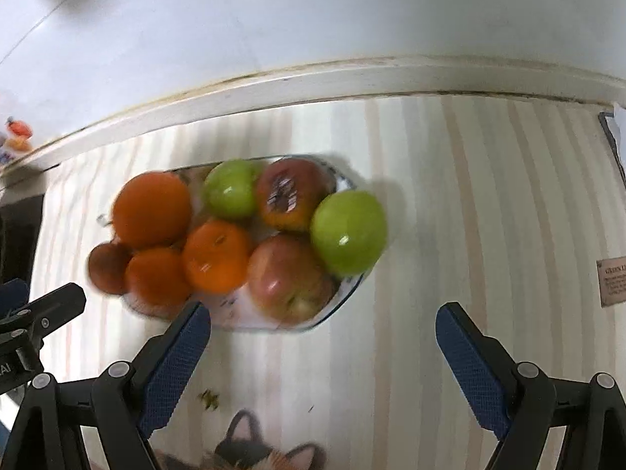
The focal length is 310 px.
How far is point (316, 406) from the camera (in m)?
0.230
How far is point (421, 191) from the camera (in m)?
0.279
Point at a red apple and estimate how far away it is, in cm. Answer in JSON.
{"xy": [289, 283], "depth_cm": 20.4}
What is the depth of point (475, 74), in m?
0.282
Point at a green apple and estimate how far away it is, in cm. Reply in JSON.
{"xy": [350, 226], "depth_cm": 20.1}
